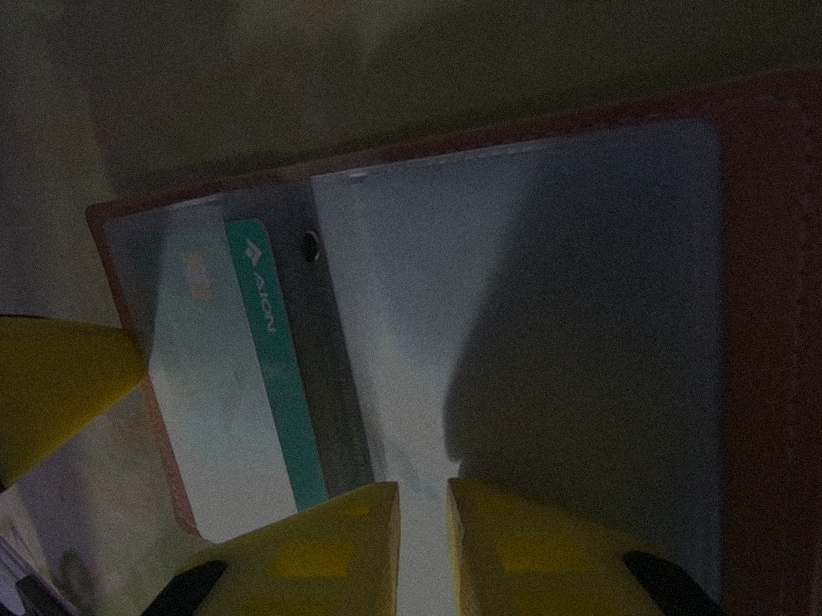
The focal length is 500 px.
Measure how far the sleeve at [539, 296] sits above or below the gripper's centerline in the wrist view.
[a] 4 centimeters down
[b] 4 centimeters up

b

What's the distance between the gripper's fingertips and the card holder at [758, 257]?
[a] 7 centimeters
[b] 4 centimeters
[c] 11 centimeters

a

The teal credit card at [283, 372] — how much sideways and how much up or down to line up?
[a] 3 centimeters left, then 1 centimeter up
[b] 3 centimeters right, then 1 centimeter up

a

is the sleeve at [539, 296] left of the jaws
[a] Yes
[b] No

b

